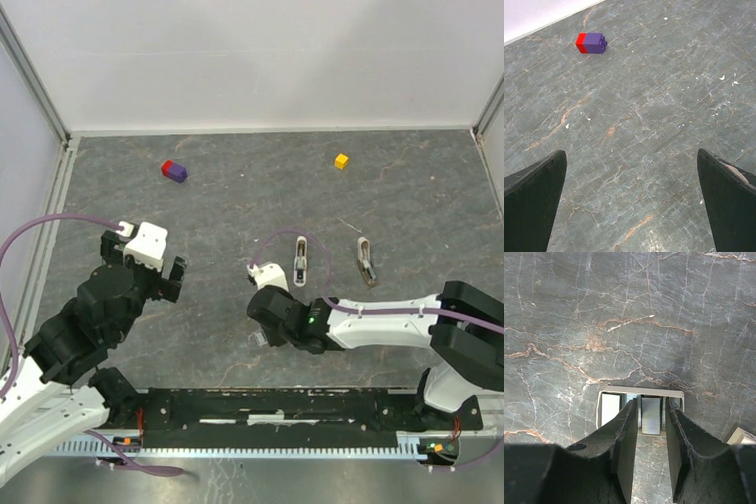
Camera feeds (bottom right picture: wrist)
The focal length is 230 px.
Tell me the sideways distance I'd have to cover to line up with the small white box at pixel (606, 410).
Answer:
left by 32 millimetres
